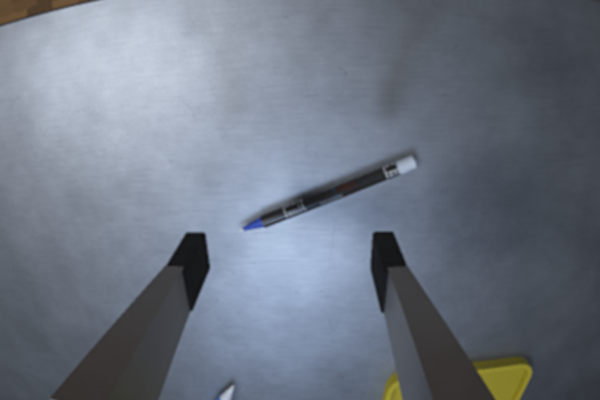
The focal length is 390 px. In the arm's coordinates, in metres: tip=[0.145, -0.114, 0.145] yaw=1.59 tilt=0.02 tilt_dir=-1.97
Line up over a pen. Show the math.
Pen: pixel (334, 193)
Going straight down, the gripper lands at: (297, 190)
Offset right in the image ≈ 0.022 m
Offset up in the image ≈ 0.001 m
Image right, in the arm's axes = (cos(yaw), sin(yaw)) = (cos(1.59), sin(1.59)) = (-0.019, 1.000)
Image up, in the arm's axes = (-sin(yaw), cos(yaw)) = (-1.000, -0.019)
Move = offset right × image right + offset up × image up = 0.022 × (-0.019, 1.000) + 0.001 × (-1.000, -0.019) = (-0.001, 0.022) m
Target = tip + move = (0.145, -0.114) + (-0.001, 0.022) = (0.144, -0.092) m
Length of the move = √((-0.001)² + 0.022²) = 0.022 m
Lined up already (within 0.02 m)? 0.022 ≥ 0.02, so no
